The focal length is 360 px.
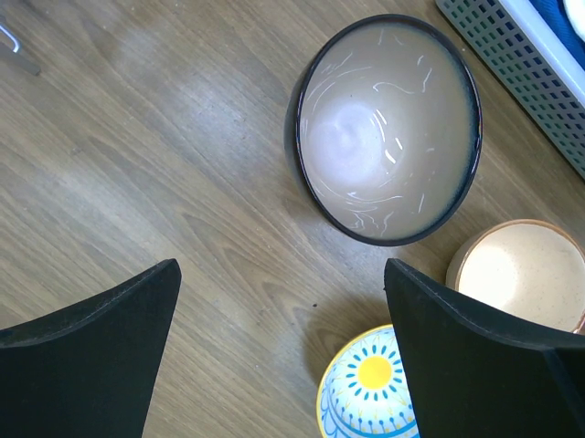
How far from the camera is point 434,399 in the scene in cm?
9.7

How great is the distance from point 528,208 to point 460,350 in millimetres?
316

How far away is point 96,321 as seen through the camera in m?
0.087

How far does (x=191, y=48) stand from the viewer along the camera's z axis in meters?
0.298

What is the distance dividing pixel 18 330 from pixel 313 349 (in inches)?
10.73

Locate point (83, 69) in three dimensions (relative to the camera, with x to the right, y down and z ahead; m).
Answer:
(-0.173, -0.124, 0.291)

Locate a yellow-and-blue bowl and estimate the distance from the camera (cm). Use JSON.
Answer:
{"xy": [374, 388], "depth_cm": 32.1}

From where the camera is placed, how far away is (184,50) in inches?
11.70

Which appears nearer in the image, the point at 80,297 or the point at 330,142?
the point at 330,142

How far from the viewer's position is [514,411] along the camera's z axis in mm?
63

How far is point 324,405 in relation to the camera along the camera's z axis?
278mm

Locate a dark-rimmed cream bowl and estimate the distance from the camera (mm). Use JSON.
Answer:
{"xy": [385, 127], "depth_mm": 230}

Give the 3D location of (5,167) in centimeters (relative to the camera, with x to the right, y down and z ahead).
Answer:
(-23.7, -4.4, 28.9)

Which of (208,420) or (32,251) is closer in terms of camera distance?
(32,251)

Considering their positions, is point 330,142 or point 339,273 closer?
point 330,142

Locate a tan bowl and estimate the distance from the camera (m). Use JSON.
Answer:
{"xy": [520, 273], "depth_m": 0.320}

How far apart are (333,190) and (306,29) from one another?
0.613 ft

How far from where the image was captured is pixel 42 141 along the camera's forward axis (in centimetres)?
29.1

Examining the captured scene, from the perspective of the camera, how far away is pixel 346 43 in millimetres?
179
